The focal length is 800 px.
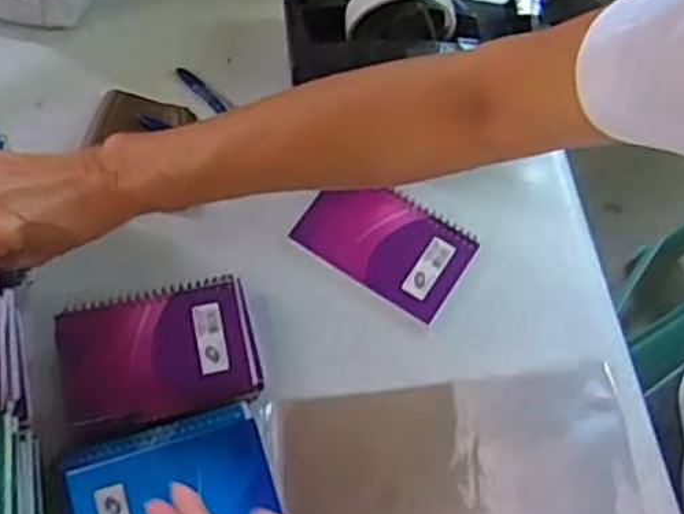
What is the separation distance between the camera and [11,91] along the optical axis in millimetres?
682

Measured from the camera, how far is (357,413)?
58.4 centimetres

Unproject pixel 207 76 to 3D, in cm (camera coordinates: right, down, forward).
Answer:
(-11.5, -15.4, 68.5)

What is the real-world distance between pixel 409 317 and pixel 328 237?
89mm

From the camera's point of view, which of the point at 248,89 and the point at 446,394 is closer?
the point at 446,394

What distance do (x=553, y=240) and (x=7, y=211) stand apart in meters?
0.407

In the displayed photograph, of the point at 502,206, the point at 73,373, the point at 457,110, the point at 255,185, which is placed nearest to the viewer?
the point at 457,110

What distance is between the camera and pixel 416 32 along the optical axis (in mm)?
602

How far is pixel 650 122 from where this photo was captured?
337 mm

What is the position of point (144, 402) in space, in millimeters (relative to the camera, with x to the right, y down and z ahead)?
(-138, 102, 555)

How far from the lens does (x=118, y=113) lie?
2.090 feet

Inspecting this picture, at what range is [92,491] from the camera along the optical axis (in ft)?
1.733

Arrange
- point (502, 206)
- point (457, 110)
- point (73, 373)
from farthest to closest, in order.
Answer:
point (502, 206), point (73, 373), point (457, 110)

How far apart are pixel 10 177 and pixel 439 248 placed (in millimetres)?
322

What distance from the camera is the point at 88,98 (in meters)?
0.673

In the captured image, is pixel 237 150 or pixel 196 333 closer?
pixel 237 150

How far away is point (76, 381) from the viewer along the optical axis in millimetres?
557

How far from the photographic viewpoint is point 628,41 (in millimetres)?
328

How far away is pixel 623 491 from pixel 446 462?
12.8 centimetres

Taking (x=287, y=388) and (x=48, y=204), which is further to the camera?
(x=287, y=388)

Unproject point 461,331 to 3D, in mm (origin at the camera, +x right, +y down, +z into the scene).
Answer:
(91, 57, 605)

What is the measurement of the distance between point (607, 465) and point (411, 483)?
144 mm

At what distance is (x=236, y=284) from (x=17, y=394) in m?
0.171
